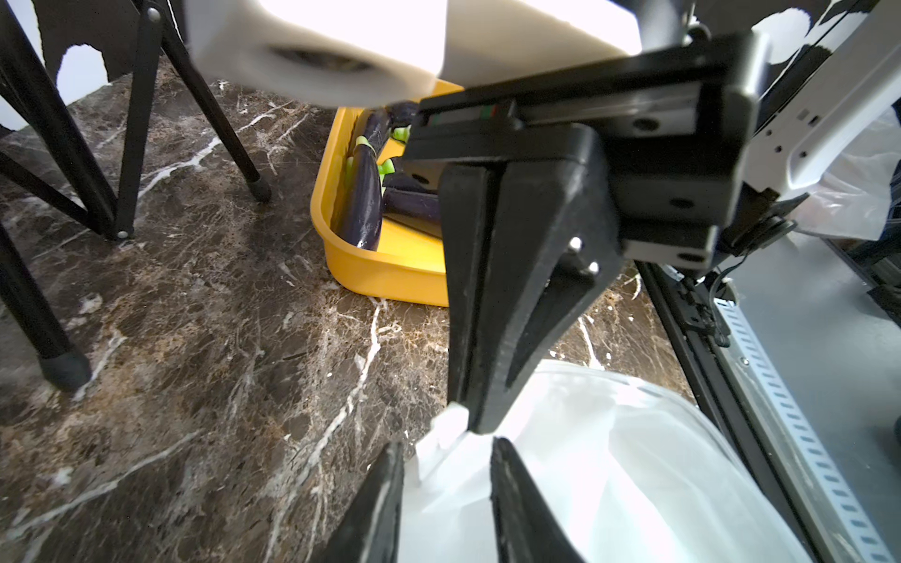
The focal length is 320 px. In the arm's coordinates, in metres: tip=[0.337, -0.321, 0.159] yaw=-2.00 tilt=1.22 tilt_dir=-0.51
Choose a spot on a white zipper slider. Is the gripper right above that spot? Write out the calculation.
White zipper slider: at (446, 432)
Spot straight below the gripper: (442, 451)
Error right in the image ≈ -0.001 m
Error up in the image ≈ 0.003 m
Image right, in the arm's axes = (cos(yaw), sin(yaw)) = (cos(-2.00), sin(-2.00)) = (-0.416, -0.909)
Image up, in the arm's axes = (-sin(yaw), cos(yaw)) = (0.909, -0.416)
Move = error right × image right + error up × image up = -0.001 × (-0.416, -0.909) + 0.003 × (0.909, -0.416) = (0.003, 0.000) m
Target = tip + move = (0.337, -0.321) + (0.003, 0.000) = (0.340, -0.321) m
Distance to move = √(0.003² + 0.000²) = 0.003 m
Lined up (within 0.02 m)? 0.003 < 0.02, so yes
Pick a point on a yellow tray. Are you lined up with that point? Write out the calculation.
Yellow tray: at (385, 278)
Spot straight below the gripper: (442, 451)
Error right in the image ≈ -0.026 m
Error up in the image ≈ 0.144 m
Image right, in the arm's axes = (cos(yaw), sin(yaw)) = (cos(-2.00), sin(-2.00)) = (-0.416, -0.909)
Image up, in the arm's axes = (-sin(yaw), cos(yaw)) = (0.909, -0.416)
Move = error right × image right + error up × image up = -0.026 × (-0.416, -0.909) + 0.144 × (0.909, -0.416) = (0.142, -0.036) m
Target = tip + move = (0.337, -0.321) + (0.142, -0.036) = (0.479, -0.357) m
Distance to move = √(0.142² + (-0.036)²) = 0.146 m
Lined up (within 0.02 m)? 0.146 ≥ 0.02, so no
